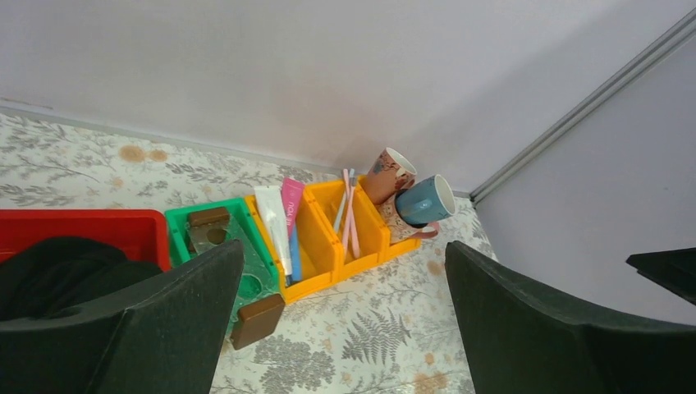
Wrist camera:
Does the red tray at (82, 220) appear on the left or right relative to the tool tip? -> left
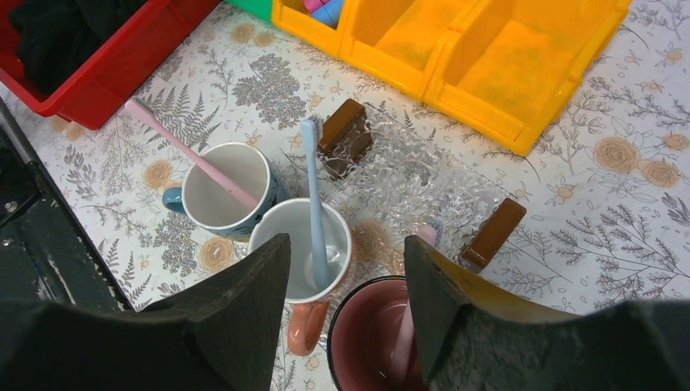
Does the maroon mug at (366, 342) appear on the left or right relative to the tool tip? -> right
